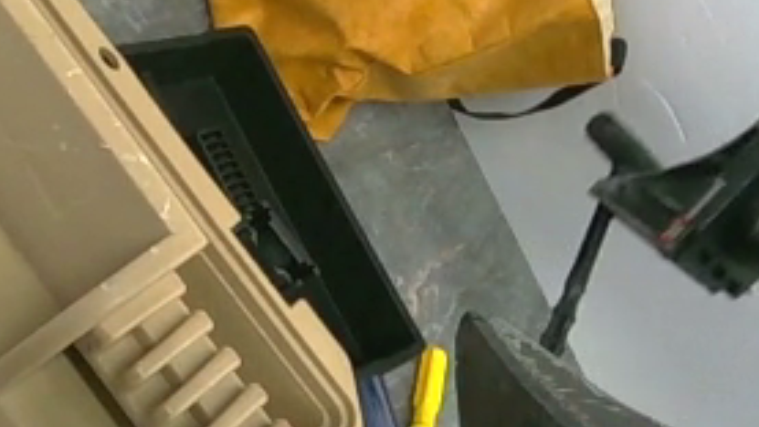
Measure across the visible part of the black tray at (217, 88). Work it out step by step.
Actual size ≈ 28.2 cm
Opposite edges: (186, 39), (393, 368)
Apparent size = √((393 - 186)² + (368 - 39)²) = 389 px
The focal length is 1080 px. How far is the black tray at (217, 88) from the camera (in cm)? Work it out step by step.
Depth = focal length · actual size / apparent size = 1080 · 28.2 / 389 = 78.3 cm
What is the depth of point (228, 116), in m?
0.834
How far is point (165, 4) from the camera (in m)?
0.859
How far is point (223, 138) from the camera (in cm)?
82.3
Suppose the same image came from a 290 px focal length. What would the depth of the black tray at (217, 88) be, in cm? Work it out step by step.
Depth = focal length · actual size / apparent size = 290 · 28.2 / 389 = 21.0 cm
